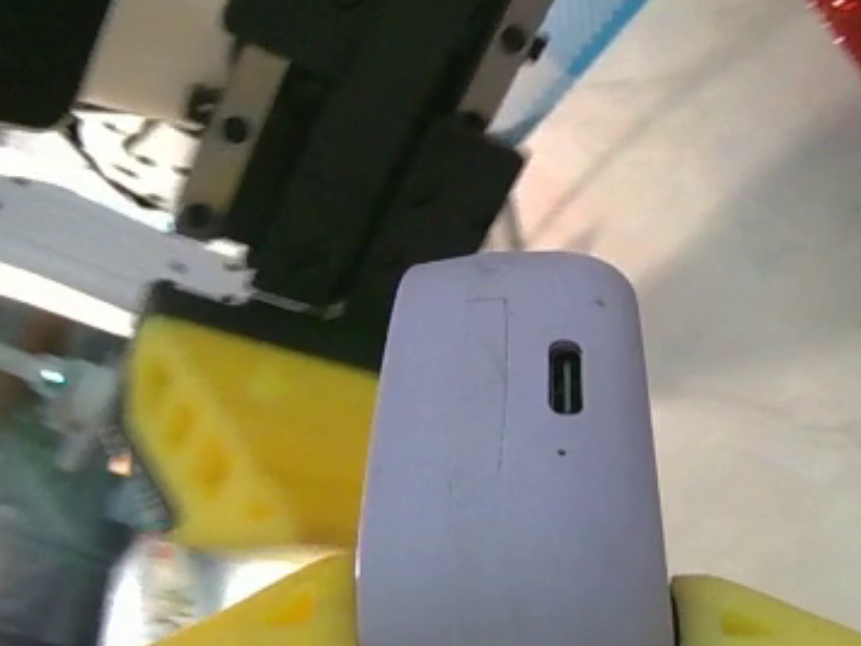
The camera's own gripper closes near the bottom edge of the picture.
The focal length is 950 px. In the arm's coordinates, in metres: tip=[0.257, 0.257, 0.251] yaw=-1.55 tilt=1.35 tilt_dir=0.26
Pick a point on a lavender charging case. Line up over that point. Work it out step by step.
Lavender charging case: pixel (518, 557)
Where the gripper would land: (526, 625)
Offset right in the picture ≈ 0.017 m
Offset up in the picture ≈ -0.005 m, after correcting for the viewing angle (in raw pixels, the point is above the landing spot)
Picture right, in the arm's axes = (cos(yaw), sin(yaw)) = (cos(-1.55), sin(-1.55)) = (0.021, -1.000)
Picture up, in the arm's axes = (-sin(yaw), cos(yaw)) = (1.000, 0.021)
Move = offset right · picture right + offset up · picture up = 0.017 · (0.021, -1.000) + (-0.005) · (1.000, 0.021) = (-0.005, -0.017) m
New position = tip + move = (0.257, 0.257) + (-0.005, -0.017) = (0.252, 0.240) m
Distance to move = √((-0.005)² + (-0.017)²) = 0.018 m
Lined up before the move (within 0.02 m)? 0.018 < 0.02, so yes
